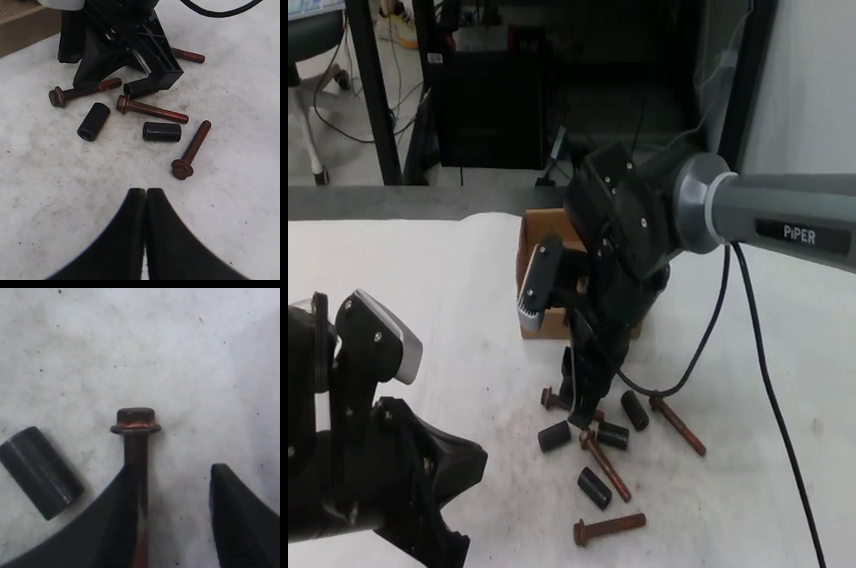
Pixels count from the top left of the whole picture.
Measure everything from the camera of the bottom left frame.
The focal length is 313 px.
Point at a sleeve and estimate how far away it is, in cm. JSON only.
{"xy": [40, 471], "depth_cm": 11.8}
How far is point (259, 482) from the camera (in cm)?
14.0
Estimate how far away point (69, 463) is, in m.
0.135
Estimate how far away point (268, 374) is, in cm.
14.1
